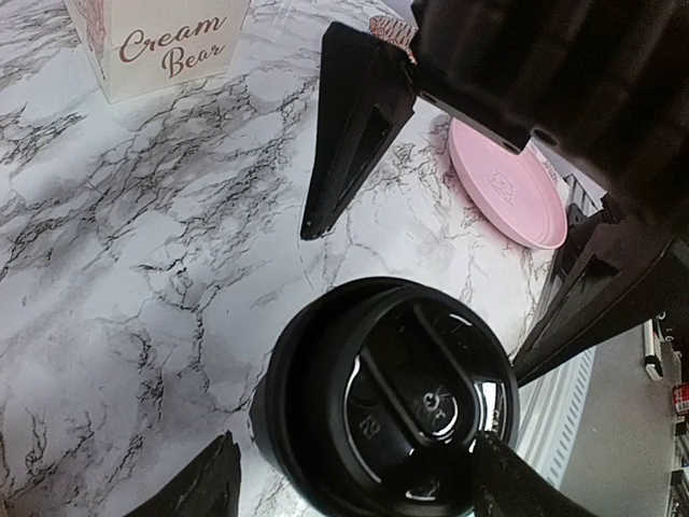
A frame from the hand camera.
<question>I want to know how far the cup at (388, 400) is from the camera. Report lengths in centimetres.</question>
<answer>9.2</answer>
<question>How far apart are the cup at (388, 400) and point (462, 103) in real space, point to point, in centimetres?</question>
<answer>11.1</answer>
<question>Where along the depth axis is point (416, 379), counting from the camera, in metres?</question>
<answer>0.099</answer>
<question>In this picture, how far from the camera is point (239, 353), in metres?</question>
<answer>0.197</answer>
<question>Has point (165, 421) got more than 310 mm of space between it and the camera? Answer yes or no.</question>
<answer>No</answer>
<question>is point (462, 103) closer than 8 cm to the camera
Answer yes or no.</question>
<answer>No</answer>
